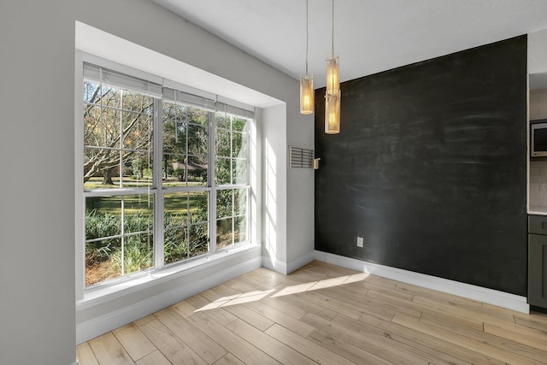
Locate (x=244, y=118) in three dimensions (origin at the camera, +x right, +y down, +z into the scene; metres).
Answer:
(-0.40, -0.88, 3.25)

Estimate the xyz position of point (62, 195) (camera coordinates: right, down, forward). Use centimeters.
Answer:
(-134, 8, 151)

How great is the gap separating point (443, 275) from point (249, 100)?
3.11m

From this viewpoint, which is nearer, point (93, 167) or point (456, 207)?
point (93, 167)

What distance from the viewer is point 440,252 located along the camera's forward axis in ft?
8.91

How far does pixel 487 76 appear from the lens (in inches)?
95.9

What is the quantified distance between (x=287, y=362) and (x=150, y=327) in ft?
4.01

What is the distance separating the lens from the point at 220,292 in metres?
2.68

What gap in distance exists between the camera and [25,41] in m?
1.36

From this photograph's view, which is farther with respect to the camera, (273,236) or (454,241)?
(273,236)

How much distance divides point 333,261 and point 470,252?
1.62 meters

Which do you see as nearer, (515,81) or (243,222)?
(515,81)

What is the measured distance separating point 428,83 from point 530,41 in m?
0.82

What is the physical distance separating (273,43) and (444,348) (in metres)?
3.04

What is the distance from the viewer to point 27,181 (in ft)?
4.54

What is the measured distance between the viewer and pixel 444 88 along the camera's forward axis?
105 inches

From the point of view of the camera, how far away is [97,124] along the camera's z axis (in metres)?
2.07

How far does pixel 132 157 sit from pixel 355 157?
2.70 m

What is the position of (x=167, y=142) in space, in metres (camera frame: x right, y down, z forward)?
(-1.13, -0.43, 2.52)

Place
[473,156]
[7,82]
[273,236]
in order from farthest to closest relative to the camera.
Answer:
[273,236], [473,156], [7,82]

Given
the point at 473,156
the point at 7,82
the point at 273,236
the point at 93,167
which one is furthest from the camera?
the point at 273,236

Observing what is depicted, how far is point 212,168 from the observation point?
294 cm

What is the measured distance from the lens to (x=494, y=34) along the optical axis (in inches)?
89.0
